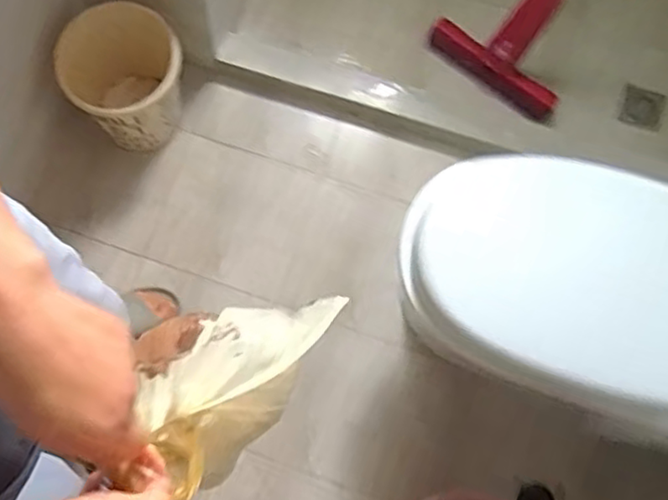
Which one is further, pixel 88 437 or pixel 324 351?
pixel 324 351

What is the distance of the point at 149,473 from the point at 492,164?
2.653 ft

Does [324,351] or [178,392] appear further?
[324,351]

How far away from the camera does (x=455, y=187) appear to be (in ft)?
3.65

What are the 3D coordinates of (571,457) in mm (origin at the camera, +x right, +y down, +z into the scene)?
(455, 403, 1363)

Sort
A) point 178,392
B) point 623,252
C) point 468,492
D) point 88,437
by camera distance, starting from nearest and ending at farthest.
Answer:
point 88,437 → point 178,392 → point 623,252 → point 468,492

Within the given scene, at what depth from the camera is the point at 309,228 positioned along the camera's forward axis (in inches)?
57.33

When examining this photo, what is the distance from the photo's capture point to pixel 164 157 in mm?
1423

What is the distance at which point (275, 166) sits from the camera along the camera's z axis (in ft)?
4.86

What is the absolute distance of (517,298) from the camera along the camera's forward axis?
1.15 m

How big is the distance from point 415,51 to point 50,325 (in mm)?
1379

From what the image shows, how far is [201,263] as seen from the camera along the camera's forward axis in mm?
1402

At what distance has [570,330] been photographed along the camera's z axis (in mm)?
1125

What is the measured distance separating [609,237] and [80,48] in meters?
1.02

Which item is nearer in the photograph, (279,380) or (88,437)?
(88,437)

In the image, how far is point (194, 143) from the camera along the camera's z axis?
57.10 inches

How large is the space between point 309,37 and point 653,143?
0.78 meters

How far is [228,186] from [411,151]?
0.41 metres

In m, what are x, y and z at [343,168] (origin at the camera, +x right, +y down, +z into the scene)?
(0.017, -0.180, 1.490)

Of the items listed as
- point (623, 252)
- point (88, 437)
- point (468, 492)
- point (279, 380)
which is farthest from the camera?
point (468, 492)

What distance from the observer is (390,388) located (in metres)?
1.35

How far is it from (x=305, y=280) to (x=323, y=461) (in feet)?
1.21

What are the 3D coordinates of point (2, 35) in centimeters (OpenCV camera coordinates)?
(-66.2, -43.1, 127.3)
